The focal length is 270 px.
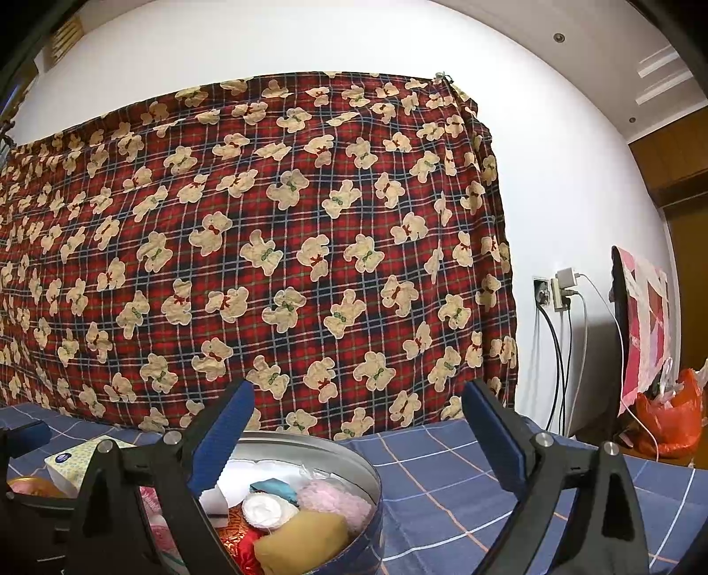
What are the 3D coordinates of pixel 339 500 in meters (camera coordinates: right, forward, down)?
(-0.014, 0.170, 0.151)

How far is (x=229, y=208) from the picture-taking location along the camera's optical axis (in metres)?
0.41

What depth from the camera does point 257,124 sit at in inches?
17.80

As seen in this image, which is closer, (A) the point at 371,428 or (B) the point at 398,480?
(B) the point at 398,480

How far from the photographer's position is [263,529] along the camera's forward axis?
13.7 cm

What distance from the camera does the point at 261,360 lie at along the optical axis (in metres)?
0.43

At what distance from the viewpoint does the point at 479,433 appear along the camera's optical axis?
0.292 feet

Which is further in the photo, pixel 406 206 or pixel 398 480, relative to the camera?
pixel 406 206

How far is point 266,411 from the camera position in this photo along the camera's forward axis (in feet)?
1.40

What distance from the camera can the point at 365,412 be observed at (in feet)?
1.54

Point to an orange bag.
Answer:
(668, 420)

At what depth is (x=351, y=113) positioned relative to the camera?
1.617 ft

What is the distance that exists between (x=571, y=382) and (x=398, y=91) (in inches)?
38.79

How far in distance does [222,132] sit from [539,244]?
83.6 centimetres

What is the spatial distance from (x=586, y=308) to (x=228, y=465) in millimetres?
1023

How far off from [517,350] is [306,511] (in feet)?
1.81

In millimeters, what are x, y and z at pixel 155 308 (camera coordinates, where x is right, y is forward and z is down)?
(-338, 365, 7)

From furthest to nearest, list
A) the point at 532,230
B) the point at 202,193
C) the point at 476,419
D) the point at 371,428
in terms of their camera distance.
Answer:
the point at 532,230 > the point at 371,428 > the point at 202,193 > the point at 476,419
